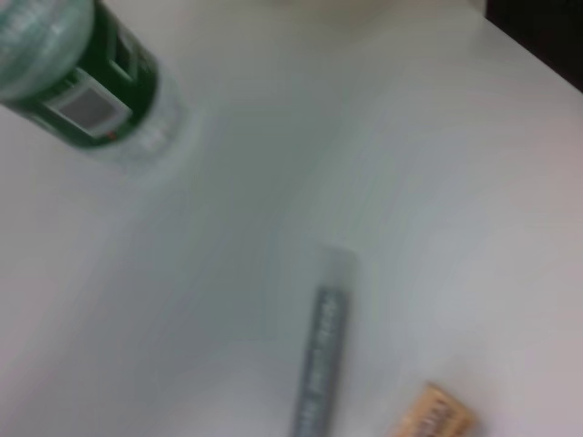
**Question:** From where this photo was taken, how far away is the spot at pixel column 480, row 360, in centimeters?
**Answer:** 22.0 cm

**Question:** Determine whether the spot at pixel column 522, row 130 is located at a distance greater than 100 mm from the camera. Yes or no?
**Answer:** yes

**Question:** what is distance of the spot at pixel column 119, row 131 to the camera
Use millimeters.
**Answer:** 248 mm

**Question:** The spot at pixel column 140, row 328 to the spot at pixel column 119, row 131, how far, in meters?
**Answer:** 0.091 m

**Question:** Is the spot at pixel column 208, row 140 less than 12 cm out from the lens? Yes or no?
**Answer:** no

